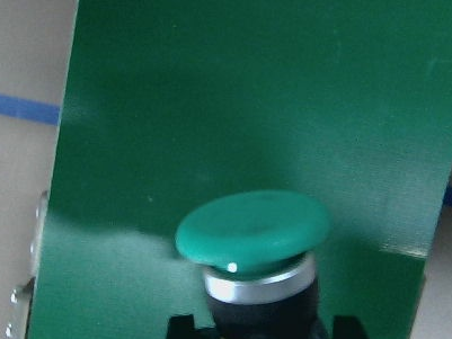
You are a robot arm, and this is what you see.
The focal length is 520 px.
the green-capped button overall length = 5 cm
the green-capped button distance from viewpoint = 14 cm
